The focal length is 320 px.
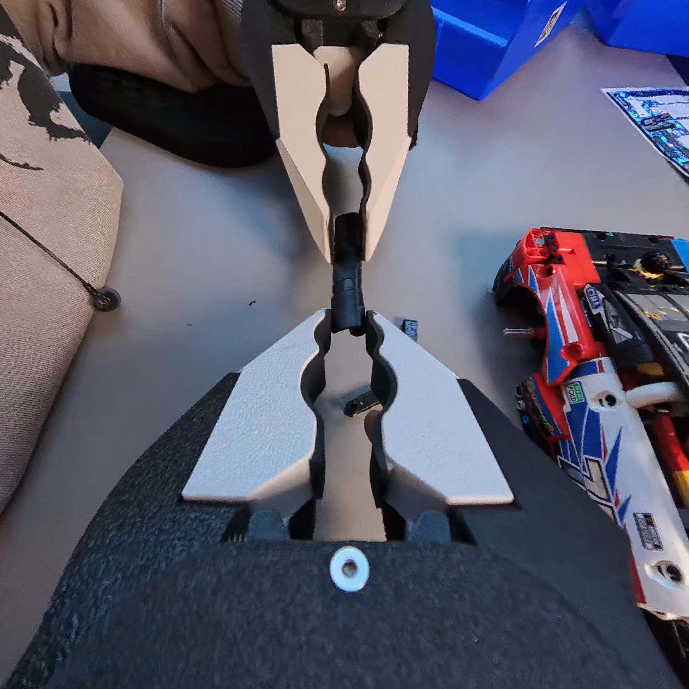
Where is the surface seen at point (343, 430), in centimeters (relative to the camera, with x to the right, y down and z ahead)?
(0.0, 4.6, 17.3)

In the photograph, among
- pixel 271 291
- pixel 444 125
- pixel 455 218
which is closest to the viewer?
pixel 271 291

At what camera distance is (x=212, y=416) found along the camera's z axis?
0.082m

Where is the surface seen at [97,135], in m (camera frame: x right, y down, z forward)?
(-0.195, -0.165, 0.260)

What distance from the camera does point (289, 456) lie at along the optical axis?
7.1 cm

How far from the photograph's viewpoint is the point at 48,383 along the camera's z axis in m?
0.165

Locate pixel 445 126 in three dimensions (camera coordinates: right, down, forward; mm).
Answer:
(94, -203, 297)

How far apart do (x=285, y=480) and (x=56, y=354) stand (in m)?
0.171

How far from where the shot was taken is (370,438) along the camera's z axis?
170 mm

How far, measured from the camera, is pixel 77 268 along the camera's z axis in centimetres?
18.6

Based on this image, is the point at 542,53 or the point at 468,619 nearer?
the point at 468,619

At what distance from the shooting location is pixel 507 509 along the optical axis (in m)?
0.061

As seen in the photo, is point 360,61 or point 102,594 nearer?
point 102,594

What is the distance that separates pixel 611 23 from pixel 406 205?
0.411 m

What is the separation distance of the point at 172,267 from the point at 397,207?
166mm

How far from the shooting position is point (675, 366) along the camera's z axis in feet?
0.402

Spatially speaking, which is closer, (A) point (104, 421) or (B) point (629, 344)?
(B) point (629, 344)

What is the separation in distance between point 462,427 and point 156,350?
6.82 inches

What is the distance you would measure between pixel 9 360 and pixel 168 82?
225 mm

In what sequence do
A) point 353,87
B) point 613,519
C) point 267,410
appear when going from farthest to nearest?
point 353,87, point 613,519, point 267,410

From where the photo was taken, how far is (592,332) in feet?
0.511

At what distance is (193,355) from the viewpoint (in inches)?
7.30

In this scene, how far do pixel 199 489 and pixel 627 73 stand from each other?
584mm
